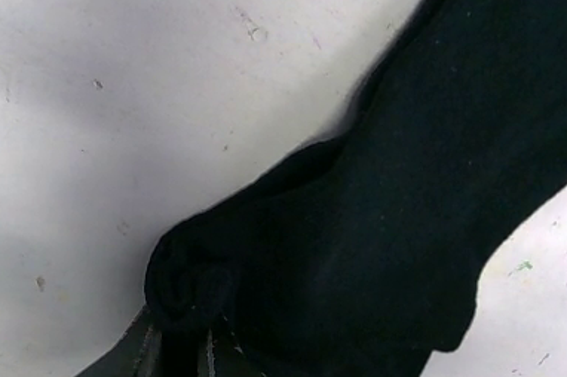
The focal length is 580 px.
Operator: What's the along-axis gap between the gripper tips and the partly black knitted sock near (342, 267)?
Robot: 0.9 in.
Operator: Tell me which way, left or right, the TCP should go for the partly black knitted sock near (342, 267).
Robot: Right.
